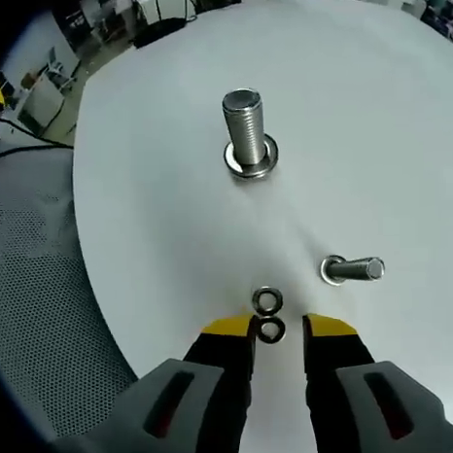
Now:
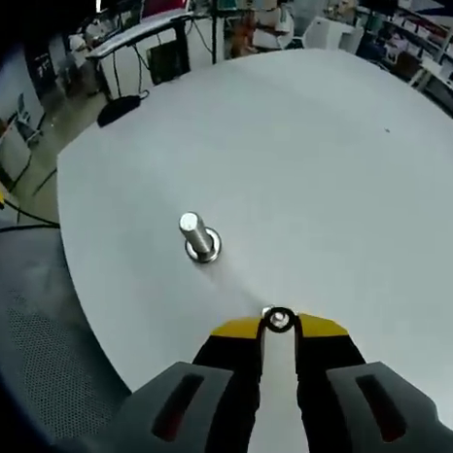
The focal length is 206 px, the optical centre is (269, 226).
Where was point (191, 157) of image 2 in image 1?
[244, 67]
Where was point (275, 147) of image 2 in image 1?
[346, 70]
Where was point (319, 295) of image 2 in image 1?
[394, 250]
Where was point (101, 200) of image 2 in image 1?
[126, 112]
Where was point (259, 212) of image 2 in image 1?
[328, 130]
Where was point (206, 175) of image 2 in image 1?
[262, 84]
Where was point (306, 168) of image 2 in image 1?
[383, 99]
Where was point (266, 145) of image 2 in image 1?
[336, 67]
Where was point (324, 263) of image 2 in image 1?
[403, 210]
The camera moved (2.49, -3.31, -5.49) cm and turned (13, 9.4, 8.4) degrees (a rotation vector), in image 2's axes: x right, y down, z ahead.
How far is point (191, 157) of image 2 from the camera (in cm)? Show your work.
Same point in image 1: (244, 67)
Lens distortion: too large to triangulate
Depth: about 26.5 cm
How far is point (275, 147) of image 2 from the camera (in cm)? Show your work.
Same point in image 1: (346, 70)
Lens distortion: too large to triangulate
Depth: about 28.5 cm
